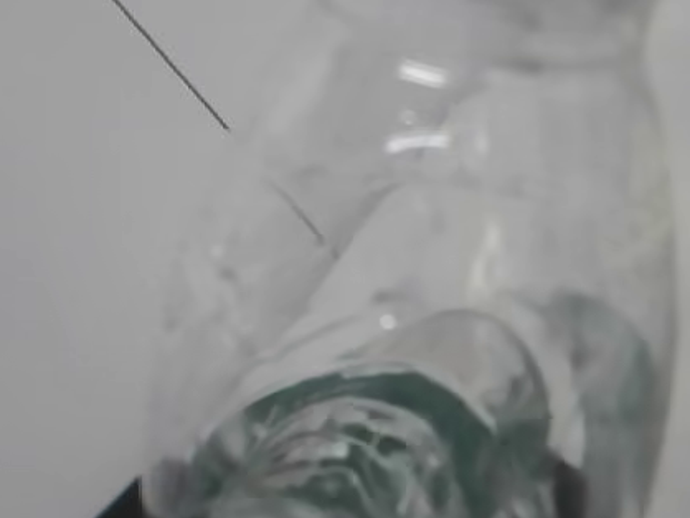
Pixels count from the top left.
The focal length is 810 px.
[INFO] d(the surface at x=165, y=35, the surface at x=113, y=362): 19.2 centimetres
[INFO] estimated 3D distance, the surface at x=687, y=434 to the surface at x=154, y=233: 31.4 centimetres
[INFO] larger camera distance the surface at x=83, y=150 or the surface at x=687, y=434: the surface at x=83, y=150
[INFO] the surface at x=154, y=233 depth value: 47.0 centimetres
